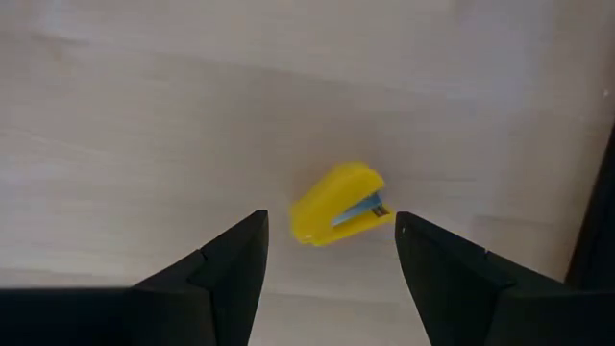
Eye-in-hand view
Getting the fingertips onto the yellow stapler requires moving 0.00 metres to the right, 0.00 metres up and 0.01 metres forward.
